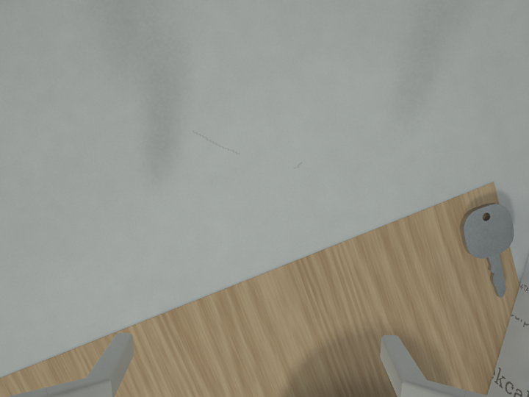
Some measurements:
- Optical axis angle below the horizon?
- approx. 76 degrees
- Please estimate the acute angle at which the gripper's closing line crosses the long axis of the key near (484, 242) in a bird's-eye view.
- approx. 73 degrees
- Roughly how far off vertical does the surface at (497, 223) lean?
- approx. 90 degrees
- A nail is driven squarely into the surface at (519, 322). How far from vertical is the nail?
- approx. 90 degrees
